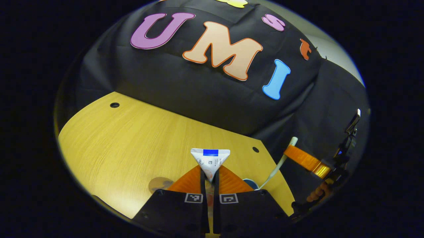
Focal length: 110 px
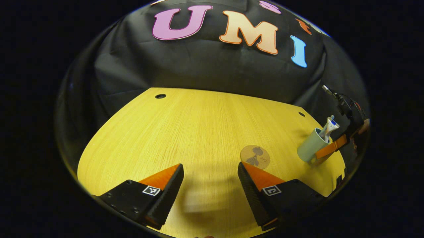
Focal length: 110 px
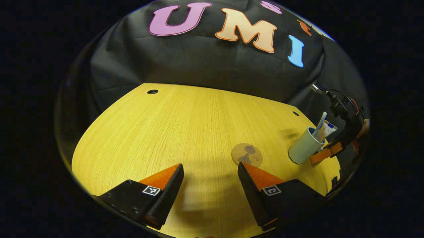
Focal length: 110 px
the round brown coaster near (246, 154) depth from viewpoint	9 in.
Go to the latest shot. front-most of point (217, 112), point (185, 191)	Point (185, 191).
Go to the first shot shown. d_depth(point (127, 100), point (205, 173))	14 in.
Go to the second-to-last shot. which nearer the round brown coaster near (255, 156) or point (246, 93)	The round brown coaster near (255, 156).
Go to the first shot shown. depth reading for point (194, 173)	4 in.
